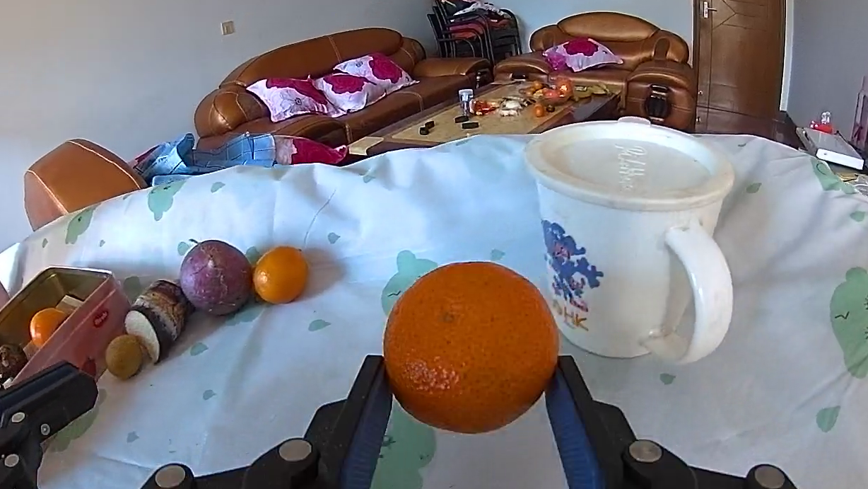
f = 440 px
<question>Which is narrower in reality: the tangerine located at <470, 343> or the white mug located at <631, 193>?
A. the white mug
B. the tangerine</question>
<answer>B</answer>
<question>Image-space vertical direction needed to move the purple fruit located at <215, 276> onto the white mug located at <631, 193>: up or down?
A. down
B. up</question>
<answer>B</answer>
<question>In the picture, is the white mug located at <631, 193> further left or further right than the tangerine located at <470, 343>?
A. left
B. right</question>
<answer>B</answer>
